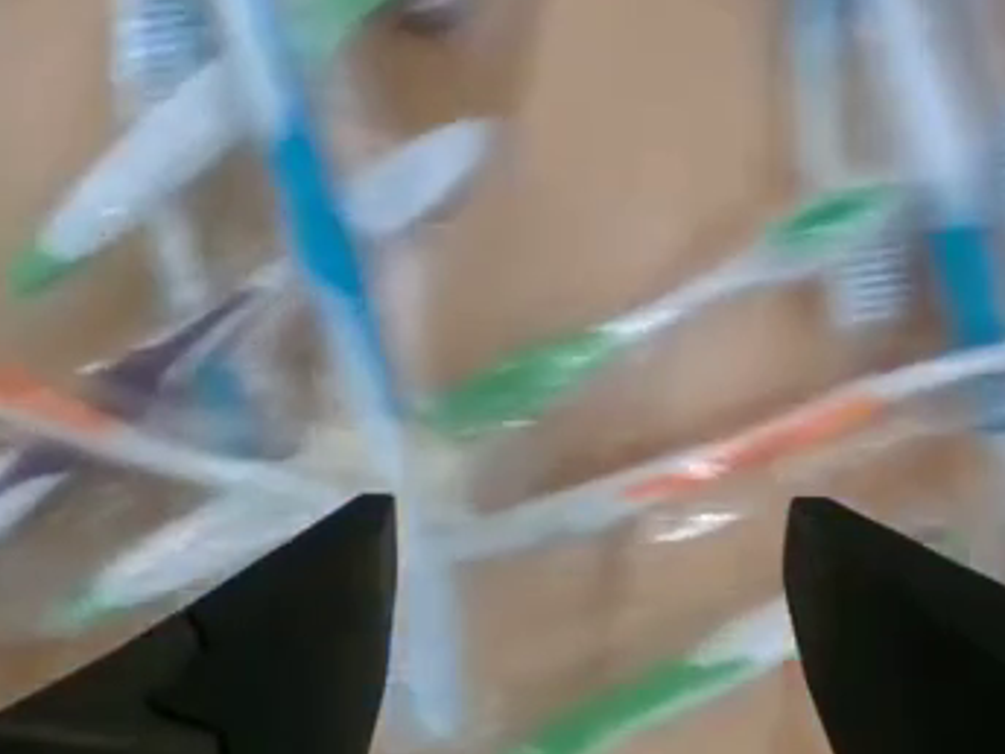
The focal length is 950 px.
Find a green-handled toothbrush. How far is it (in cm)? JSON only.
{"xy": [506, 395], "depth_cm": 19.4}
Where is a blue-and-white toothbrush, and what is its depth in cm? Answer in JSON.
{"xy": [428, 641], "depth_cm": 19.6}
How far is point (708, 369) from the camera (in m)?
0.211
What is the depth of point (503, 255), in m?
0.203
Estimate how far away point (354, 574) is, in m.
0.086
